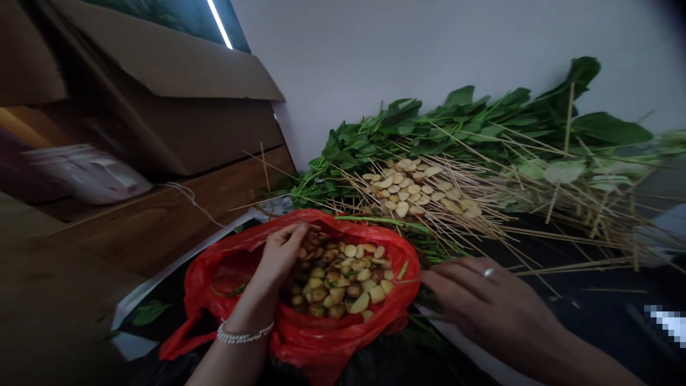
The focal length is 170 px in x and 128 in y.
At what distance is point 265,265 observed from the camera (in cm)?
23.3

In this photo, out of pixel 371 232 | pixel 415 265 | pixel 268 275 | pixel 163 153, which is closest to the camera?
pixel 268 275

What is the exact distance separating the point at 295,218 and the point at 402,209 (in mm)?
238

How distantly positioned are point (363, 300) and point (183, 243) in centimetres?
41.4

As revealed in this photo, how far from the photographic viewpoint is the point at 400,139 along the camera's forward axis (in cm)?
45.1

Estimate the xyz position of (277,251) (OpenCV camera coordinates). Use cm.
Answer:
(-10.5, 10.9, 24.4)

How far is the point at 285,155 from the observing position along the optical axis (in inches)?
26.15

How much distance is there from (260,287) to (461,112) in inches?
22.99

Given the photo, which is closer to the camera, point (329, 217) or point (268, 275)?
point (268, 275)

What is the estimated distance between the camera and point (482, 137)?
0.360 m

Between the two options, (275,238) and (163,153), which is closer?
(275,238)

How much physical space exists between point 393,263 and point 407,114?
454 mm

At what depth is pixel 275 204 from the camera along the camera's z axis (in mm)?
529

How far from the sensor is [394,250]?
30.5cm

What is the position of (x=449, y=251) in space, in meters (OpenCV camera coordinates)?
(0.208, 0.154, 0.347)

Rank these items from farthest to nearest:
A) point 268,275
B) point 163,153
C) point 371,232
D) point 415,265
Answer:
1. point 163,153
2. point 371,232
3. point 415,265
4. point 268,275

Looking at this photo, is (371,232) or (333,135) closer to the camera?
(371,232)

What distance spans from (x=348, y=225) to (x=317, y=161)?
269 millimetres

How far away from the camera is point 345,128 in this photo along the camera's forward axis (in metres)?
0.461

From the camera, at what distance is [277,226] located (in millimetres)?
365

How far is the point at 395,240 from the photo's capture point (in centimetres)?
29.4

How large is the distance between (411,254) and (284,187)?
20.22 inches

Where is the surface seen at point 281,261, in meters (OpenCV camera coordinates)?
(-0.096, 0.124, 0.237)
